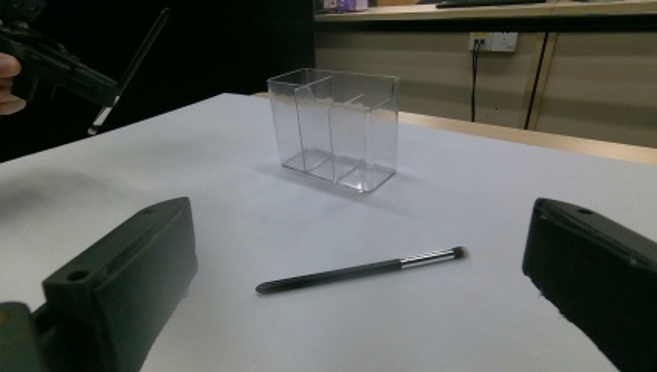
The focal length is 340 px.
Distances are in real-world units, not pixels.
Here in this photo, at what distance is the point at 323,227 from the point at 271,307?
0.09 metres

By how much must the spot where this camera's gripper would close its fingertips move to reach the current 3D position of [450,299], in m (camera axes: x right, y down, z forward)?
(0.069, 0.067, 0.101)

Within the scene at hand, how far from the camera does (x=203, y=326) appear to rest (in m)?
0.21

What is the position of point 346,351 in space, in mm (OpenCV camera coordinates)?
(10, 94, 190)

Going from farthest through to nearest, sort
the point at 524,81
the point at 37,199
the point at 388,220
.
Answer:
the point at 524,81 → the point at 37,199 → the point at 388,220

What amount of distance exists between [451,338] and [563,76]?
1394 mm

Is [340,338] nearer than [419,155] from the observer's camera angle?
Yes

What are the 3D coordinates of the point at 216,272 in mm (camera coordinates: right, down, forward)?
(-85, 66, 254)

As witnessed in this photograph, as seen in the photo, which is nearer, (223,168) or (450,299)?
(450,299)

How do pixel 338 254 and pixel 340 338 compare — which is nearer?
pixel 340 338

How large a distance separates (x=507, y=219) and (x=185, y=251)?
271 millimetres

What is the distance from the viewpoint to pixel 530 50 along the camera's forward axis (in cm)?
124.6

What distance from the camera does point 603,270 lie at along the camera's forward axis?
0.218ft

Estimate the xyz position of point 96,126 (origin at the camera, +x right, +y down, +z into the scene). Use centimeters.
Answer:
(-24.3, -6.1, 35.1)

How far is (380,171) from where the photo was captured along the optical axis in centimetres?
33.5

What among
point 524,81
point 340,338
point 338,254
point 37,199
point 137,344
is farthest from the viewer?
point 524,81

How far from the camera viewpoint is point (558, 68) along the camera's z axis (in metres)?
1.23

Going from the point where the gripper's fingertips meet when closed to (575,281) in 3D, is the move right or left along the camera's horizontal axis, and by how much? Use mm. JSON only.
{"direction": "right", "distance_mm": 45}

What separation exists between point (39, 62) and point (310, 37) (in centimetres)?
123.1

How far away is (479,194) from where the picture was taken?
315 millimetres

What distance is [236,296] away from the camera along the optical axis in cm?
23.1

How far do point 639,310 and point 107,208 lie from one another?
404 millimetres

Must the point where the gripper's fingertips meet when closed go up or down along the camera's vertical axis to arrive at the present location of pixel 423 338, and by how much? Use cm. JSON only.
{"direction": "down", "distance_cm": 8.2}

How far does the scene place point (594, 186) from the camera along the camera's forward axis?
1.017ft

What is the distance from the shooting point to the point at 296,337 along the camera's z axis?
200mm

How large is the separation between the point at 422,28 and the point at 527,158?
91.9 centimetres

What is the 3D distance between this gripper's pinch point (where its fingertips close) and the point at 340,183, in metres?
0.24
